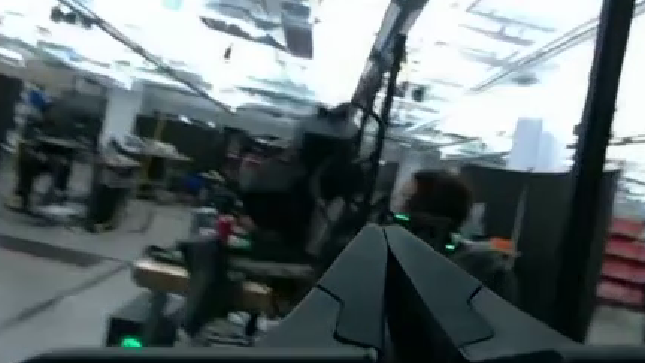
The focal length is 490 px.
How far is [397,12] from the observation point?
111.34 inches

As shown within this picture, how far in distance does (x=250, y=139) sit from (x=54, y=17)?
8.496ft

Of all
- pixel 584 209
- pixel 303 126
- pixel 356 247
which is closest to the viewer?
pixel 356 247

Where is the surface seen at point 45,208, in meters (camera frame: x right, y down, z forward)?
(-3.026, 0.290, 5.394)

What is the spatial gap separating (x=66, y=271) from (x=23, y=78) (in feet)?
9.239

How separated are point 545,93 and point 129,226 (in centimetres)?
491.0

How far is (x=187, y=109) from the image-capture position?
584.1 centimetres

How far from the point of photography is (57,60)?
562.5cm

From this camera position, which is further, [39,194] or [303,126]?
[39,194]

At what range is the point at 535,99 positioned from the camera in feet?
16.691

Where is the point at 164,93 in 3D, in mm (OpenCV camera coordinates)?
(-1871, -1053, 5798)

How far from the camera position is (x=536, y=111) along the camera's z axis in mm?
5064

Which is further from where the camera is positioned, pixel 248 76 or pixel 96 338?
pixel 248 76

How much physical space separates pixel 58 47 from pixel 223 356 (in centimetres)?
652.9

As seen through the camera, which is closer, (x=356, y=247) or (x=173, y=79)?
(x=356, y=247)

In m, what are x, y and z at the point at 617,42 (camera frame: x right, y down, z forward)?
(0.431, -0.203, 0.678)

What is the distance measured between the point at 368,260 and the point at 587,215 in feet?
2.331

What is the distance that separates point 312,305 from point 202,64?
5.913 metres

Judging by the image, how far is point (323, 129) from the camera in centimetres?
46.2

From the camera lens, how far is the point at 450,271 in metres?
0.080

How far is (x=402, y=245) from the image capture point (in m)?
0.092

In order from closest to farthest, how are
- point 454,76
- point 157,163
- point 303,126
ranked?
point 303,126, point 454,76, point 157,163

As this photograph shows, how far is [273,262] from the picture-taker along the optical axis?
433 mm
